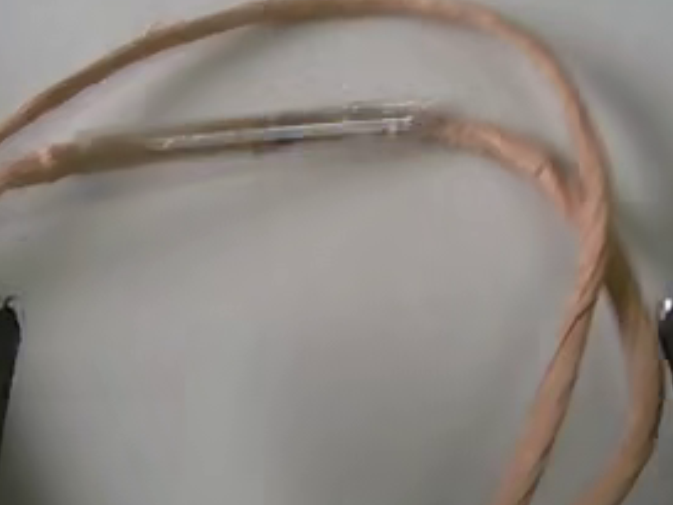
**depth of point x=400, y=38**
13.1 centimetres

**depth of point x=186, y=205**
12.4 centimetres

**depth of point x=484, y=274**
11.4 centimetres

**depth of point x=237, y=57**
13.4 centimetres

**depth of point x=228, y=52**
13.4 centimetres

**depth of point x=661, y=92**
12.0 centimetres

